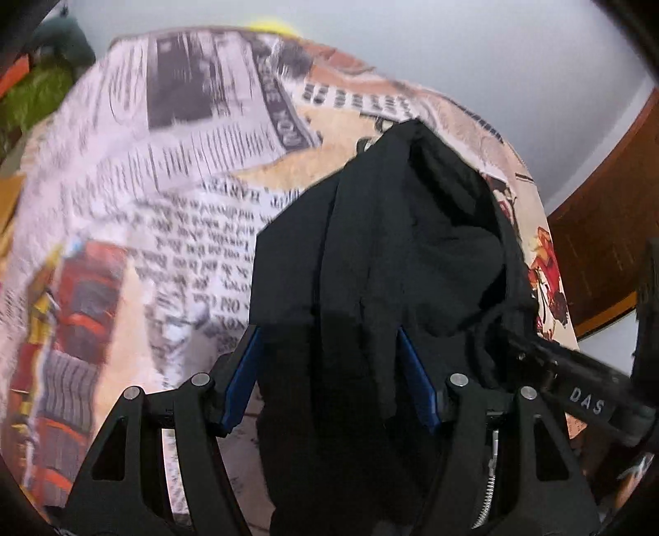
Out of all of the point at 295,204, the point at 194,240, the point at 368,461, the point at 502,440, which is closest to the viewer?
the point at 502,440

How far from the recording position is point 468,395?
6.1 centimetres

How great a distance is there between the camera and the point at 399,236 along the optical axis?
136 millimetres

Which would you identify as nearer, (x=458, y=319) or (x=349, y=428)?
(x=349, y=428)

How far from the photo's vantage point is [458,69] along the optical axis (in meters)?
0.735

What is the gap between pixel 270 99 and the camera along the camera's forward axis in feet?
0.611

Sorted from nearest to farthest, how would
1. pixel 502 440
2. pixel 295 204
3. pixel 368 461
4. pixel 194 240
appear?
1. pixel 502 440
2. pixel 368 461
3. pixel 194 240
4. pixel 295 204

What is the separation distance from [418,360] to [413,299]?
0.201 feet

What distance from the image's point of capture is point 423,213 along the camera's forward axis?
16.6 cm

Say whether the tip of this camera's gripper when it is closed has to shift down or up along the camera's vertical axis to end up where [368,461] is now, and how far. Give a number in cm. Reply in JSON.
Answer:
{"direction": "down", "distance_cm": 5.6}

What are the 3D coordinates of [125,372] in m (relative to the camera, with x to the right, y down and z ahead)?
(-0.115, 0.060, 0.097)

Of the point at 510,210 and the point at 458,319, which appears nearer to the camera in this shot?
the point at 458,319

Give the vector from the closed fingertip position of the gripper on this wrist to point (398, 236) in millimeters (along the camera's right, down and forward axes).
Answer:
(38, -51, 5)

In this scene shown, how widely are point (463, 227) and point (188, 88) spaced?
0.779 ft

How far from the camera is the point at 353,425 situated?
0.097m

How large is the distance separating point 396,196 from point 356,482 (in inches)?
6.26

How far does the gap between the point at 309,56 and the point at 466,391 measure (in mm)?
337

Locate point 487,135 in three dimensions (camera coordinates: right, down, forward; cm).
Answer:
(23.0, -19.1, 28.3)

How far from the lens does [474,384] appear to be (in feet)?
0.214

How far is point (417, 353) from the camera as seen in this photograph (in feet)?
0.277

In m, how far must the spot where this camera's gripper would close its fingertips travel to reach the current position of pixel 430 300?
0.062

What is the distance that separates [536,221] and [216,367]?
44.8cm

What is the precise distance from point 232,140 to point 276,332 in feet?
0.454

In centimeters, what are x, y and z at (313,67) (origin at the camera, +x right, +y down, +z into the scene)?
(-2.0, -22.6, 22.2)

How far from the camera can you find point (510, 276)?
0.140 metres

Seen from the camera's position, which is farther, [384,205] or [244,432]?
[384,205]

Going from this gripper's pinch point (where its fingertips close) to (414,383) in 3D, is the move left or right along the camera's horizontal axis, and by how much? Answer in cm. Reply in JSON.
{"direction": "right", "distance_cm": 3.0}
